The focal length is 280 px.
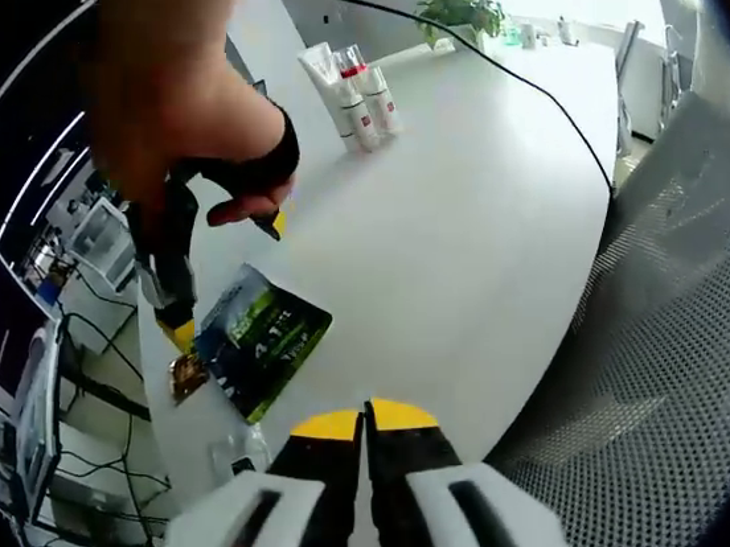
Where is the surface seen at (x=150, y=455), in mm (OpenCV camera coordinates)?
(-1132, 965, 900)

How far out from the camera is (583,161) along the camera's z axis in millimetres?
240

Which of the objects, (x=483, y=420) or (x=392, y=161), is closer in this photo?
(x=483, y=420)

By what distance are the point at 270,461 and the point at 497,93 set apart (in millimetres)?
664

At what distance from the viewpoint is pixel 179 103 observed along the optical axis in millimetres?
62

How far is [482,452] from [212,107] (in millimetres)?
210

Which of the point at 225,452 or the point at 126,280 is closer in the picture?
the point at 225,452

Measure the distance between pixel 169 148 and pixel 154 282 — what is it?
9.1 centimetres

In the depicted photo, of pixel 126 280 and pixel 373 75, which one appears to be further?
pixel 126 280

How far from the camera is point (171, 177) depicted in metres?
0.113

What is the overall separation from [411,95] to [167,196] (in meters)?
0.599

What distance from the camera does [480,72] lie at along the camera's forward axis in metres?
0.562

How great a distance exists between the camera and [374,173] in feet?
1.158

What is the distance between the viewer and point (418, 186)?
30.3cm

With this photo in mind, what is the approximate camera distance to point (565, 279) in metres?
0.175

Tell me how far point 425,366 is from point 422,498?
0.134 metres

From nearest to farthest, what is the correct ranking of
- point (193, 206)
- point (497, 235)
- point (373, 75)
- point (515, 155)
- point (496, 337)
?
point (193, 206), point (496, 337), point (497, 235), point (515, 155), point (373, 75)

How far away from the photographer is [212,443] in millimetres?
187

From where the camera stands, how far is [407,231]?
0.865 ft

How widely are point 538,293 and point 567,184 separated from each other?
0.492 feet

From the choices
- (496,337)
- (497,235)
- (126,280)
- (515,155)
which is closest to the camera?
(496,337)

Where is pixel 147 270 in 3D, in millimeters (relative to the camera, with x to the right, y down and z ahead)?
(-126, -2, 126)

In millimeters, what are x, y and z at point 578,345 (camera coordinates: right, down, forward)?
(145, 48, 144)
